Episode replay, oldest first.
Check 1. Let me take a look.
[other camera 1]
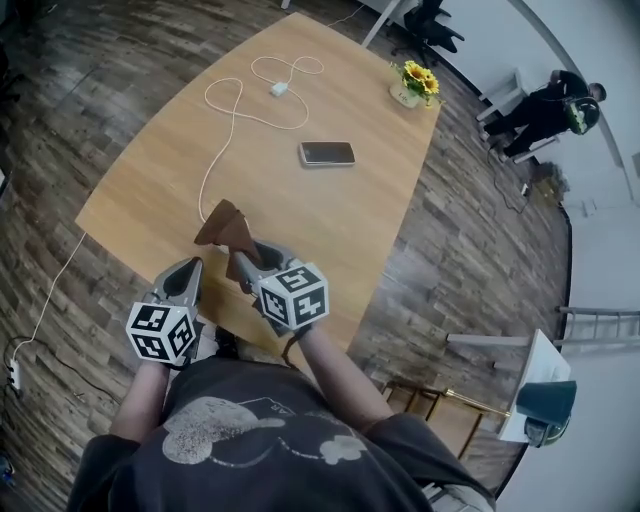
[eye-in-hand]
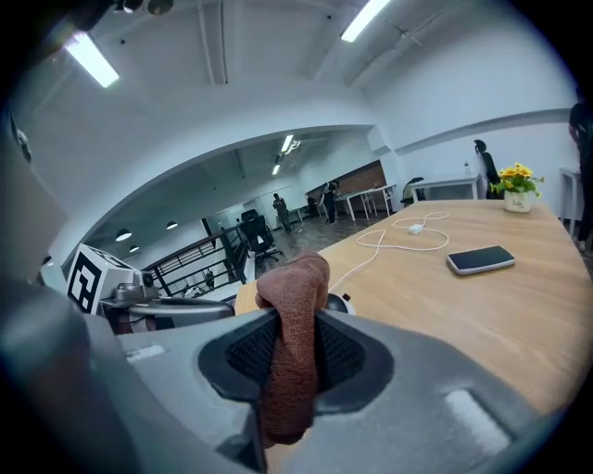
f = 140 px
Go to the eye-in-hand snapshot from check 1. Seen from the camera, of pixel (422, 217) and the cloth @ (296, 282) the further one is pixel (422, 217).
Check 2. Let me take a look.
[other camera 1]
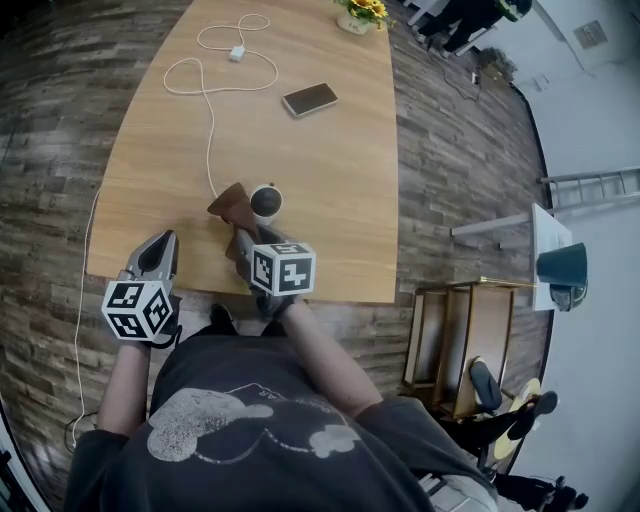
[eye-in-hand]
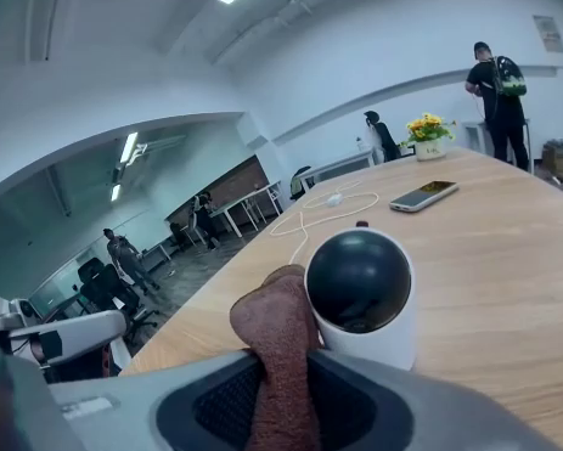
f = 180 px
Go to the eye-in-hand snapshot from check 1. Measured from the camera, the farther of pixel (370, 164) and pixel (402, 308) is pixel (370, 164).
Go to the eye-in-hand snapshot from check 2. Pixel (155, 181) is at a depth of 546cm.
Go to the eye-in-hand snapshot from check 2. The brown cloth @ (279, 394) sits 7cm from the camera.
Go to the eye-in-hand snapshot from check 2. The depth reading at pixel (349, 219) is 41cm.
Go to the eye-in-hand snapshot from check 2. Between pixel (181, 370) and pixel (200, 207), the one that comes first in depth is pixel (181, 370).
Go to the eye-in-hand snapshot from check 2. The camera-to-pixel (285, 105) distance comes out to 287cm.
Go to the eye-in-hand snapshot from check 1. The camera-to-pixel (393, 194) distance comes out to 277cm.
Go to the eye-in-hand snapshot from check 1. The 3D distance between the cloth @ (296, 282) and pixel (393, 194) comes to 360cm.
